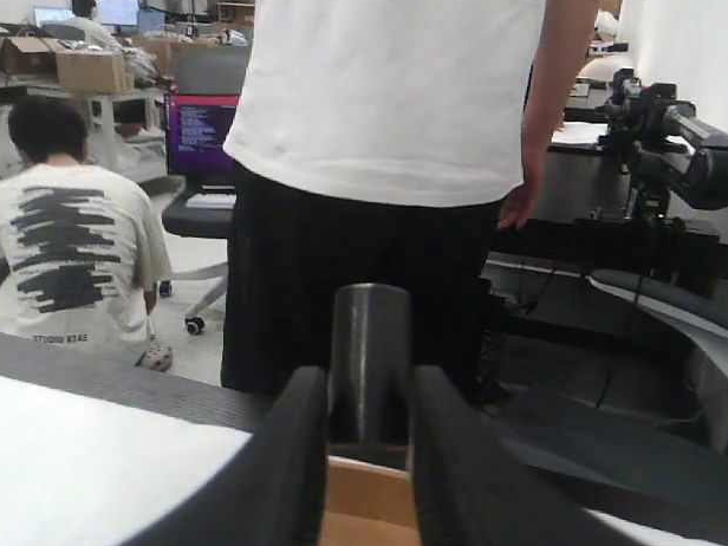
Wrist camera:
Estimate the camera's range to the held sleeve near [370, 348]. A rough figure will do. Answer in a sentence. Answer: I'd estimate 5 inches.
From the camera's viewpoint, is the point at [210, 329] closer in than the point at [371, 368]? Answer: no
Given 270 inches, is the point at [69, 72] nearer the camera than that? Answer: yes
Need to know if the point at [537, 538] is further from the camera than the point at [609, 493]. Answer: no
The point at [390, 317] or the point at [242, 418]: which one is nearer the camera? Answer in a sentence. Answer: The nearer one is the point at [390, 317].
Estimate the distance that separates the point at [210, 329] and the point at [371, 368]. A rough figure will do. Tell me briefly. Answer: Somewhere around 84 inches.
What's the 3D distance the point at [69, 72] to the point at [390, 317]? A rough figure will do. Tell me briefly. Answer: Roughly 140 inches.
